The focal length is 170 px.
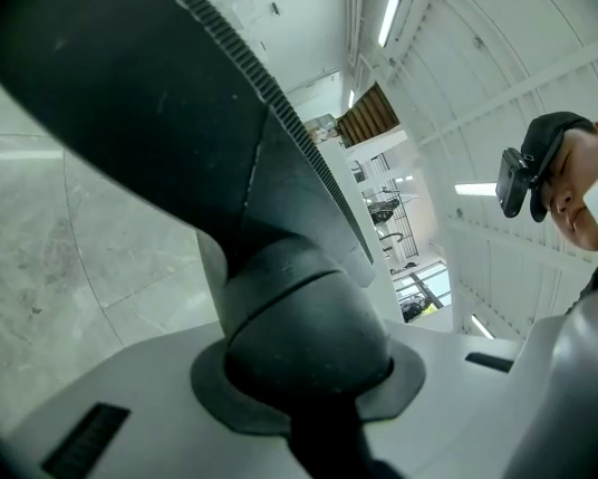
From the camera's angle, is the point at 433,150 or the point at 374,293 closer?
the point at 374,293

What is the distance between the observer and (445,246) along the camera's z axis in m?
3.70

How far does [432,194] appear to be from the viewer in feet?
11.28

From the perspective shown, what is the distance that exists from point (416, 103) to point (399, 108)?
0.56 m

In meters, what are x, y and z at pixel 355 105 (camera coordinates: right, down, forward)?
(1.646, -3.933, 3.960)

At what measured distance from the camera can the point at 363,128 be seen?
423.1cm

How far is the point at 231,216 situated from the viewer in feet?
0.28

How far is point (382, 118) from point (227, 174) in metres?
5.25

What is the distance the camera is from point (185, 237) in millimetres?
472

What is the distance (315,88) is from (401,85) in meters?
2.92

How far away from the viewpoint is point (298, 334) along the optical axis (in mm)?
82

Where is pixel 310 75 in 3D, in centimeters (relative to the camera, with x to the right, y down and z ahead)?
(30.5, -478.3, 366.0)

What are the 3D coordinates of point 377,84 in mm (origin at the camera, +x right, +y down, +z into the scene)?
(1982, -3915, 3033)

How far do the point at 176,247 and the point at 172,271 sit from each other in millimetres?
76

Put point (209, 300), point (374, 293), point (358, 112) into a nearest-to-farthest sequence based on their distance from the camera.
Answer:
point (209, 300), point (374, 293), point (358, 112)

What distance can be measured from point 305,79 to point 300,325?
19.870ft

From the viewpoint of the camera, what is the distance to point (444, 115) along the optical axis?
1.96 m

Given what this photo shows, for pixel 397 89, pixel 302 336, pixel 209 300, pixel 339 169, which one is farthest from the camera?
pixel 397 89

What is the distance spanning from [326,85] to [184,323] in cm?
665.3

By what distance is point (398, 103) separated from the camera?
2904 mm

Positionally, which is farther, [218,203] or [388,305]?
[388,305]

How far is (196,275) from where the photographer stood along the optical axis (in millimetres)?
468

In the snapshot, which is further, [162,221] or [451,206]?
[451,206]
